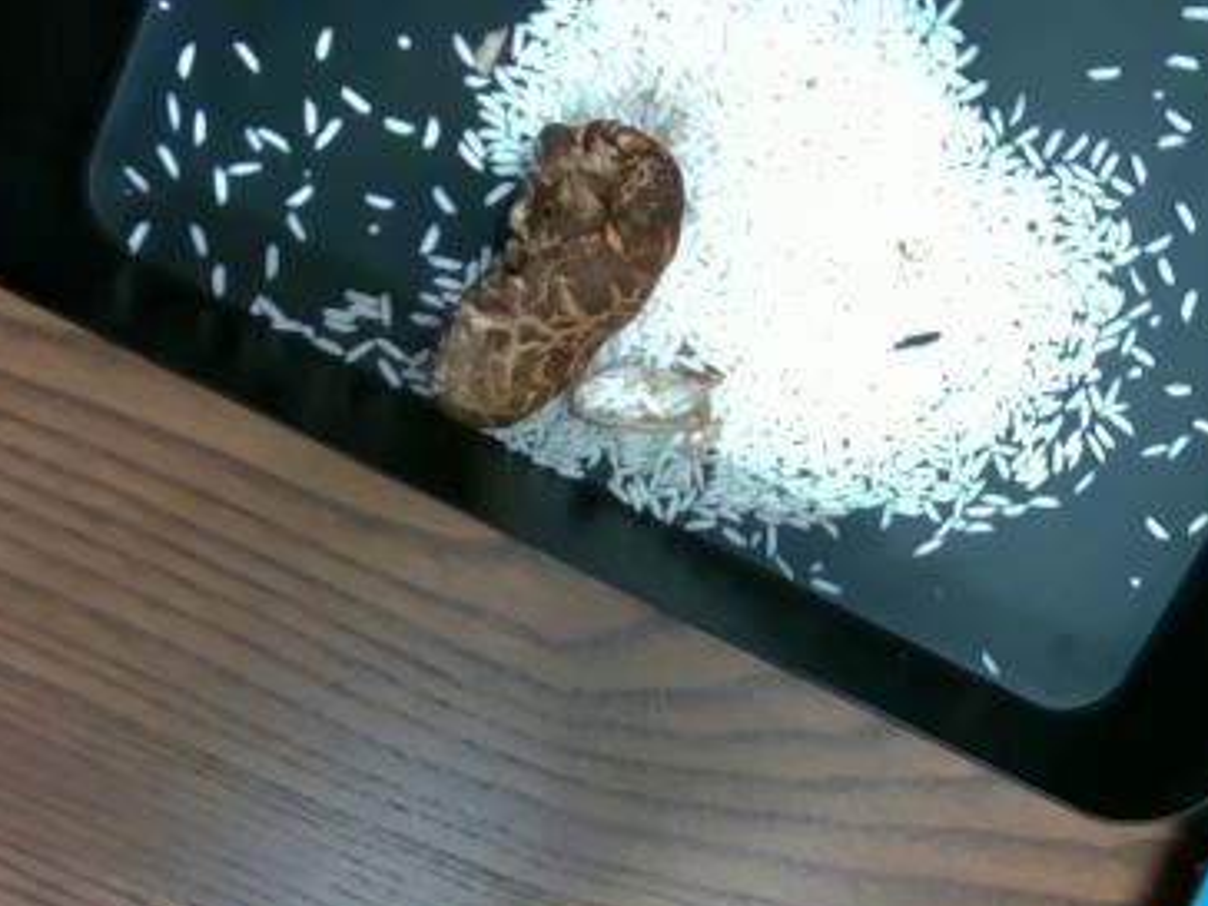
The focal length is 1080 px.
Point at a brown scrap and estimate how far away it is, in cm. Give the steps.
Pixel: (565, 263)
Opposite edges: (492, 425), (637, 130)
Size in pixels = √((637 - 492)² + (425 - 130)²) = 329 px
True size ≈ 6.1 cm
Distance from the camera = focal length · true size / size in pixels = 1080 · 6.1 / 329 = 20.0 cm
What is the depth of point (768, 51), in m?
0.214
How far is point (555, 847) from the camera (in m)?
0.257
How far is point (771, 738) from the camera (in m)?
0.253
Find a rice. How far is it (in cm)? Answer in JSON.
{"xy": [894, 263], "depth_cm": 22.5}
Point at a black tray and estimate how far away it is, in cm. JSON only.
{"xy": [761, 645], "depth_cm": 22.2}
